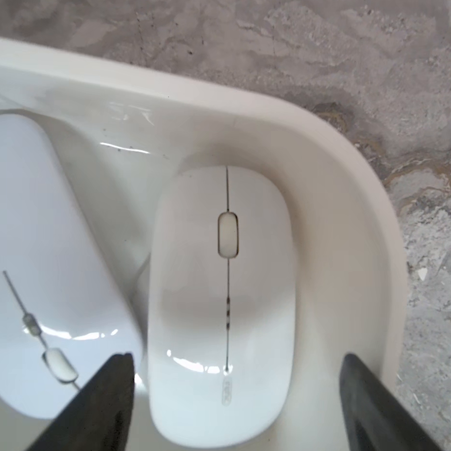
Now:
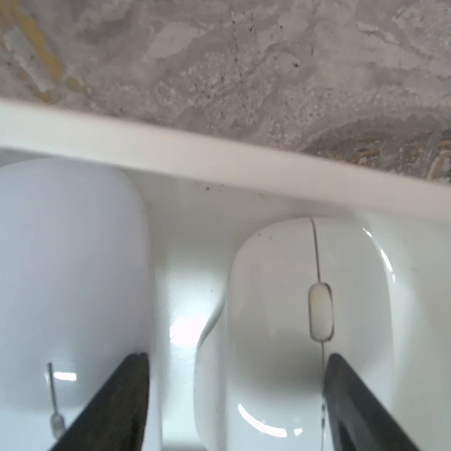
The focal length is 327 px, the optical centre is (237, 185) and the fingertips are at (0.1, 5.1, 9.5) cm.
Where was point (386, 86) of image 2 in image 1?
[264, 69]
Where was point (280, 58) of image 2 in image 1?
[177, 47]
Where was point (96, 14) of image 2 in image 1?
[29, 14]
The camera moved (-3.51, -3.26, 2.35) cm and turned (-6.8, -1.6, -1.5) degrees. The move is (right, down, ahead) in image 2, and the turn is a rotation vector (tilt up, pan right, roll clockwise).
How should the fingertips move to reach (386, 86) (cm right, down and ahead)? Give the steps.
In image 1: (264, 69)
Lens distortion: small
Without the rotation = (264, 69) rotated by (6.8, 1.6, 1.5) degrees = (279, 24)
Parallax in x = 279 - 386 = -107 px
Pixels from centre = 279 - 237 = 42 px
Depth = (focal length * move right - pixels from centre * move ahead) / parallax = (327 * (-3.51) - 42 * 2.35) / (-107) = (-1147.77 - 98.7) / (-107) = -1246.47 / (-107) = 11.6 cm
Right of the camera ≈ 5.4 cm
Down from the camera ≈ -3.3 cm
From the fingertips = (right, down, depth) - fingertips = (5.4, -3.3, 11.6) - (0.1, 5.1, 9.5) = (5.3, -8.4, 2.1) cm
Is that point where the fingertips would close? no
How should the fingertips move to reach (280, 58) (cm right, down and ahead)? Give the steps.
In image 1: (177, 47)
Lens distortion: small
Without the rotation = (177, 47) rotated by (6.8, 1.6, 1.5) degrees = (187, -2)
Parallax in x = 187 - 280 = -93 px
Pixels from centre = 187 - 237 = -50 px
Depth = (focal length * move right - pixels from centre * move ahead) / parallax = (327 * (-3.51) - (-50) * 2.35) / (-93) = (-1147.77 - (-117.5)) / (-93) = -1030.27 / (-93) = 11.1 cm
Right of the camera ≈ 1.5 cm
Down from the camera ≈ -4.0 cm
From the fingertips = (right, down, depth) - fingertips = (1.5, -4.0, 11.1) - (0.1, 5.1, 9.5) = (1.4, -9.1, 1.6) cm
Is that point where the fingertips would close? no
